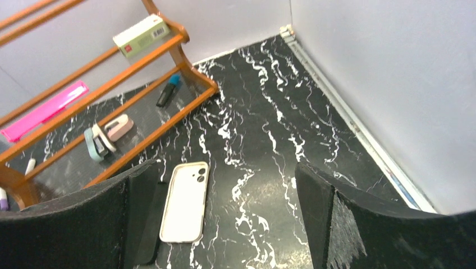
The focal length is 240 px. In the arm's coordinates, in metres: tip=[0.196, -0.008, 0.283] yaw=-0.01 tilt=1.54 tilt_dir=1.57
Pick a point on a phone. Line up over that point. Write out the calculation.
Phone: pixel (184, 211)
Spot straight below the gripper: (279, 258)
Gap right in the image: about -0.163 m
Gap up in the image: about 0.086 m
Image right, in the arm's axes = (cos(yaw), sin(yaw)) = (cos(-0.01), sin(-0.01)) = (1.000, -0.010)
Image up, in the arm's axes = (-sin(yaw), cos(yaw)) = (0.010, 1.000)
Move = gap right * image right + gap up * image up = -0.163 * (1.000, -0.010) + 0.086 * (0.010, 1.000) = (-0.162, 0.088) m
Target = tip + move = (0.196, -0.008) + (-0.162, 0.088) = (0.034, 0.080) m
Distance to move = sqrt((-0.162)^2 + 0.088^2) = 0.184 m
Lined up before moving (within 0.02 m)? 0.184 >= 0.02, so no
